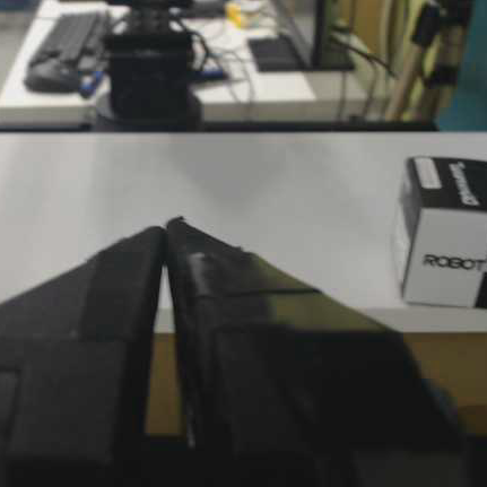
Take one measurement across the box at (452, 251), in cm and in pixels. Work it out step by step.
Actual span ≈ 7.8 cm
Endpoints: (452, 158), (452, 305)
Apparent span = 305 - 158 = 147 px
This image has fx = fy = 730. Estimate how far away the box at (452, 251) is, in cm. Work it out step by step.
Depth = focal length × actual span / apparent span = 730 × 7.8 / 147 = 38.7 cm
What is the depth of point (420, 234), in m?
0.357
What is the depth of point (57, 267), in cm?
40.6
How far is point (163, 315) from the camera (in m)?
0.374
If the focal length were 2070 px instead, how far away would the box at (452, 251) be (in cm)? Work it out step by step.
Depth = focal length × actual span / apparent span = 2070 × 7.8 / 147 = 109.8 cm
